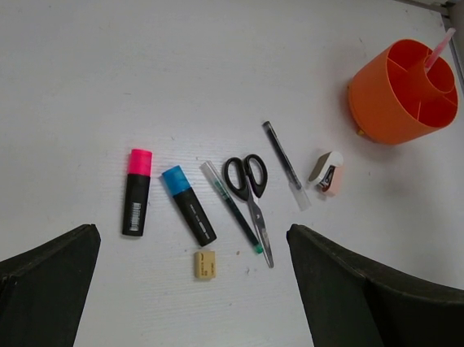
If you guide a person sharing the camera's view toward the pink-capped highlighter at (139, 171) by clock directions, with 12 straight ahead, is it closer to 3 o'clock or 9 o'clock?
9 o'clock.

If someone said the camera shows the pink-capped highlighter at (139, 171) on the gripper's left, would you disagree or agree?
Agree.

Reading the photo row by row from the bottom, which of the blue-capped highlighter at (179, 187) or the yellowish eraser would you reach first?
The yellowish eraser.

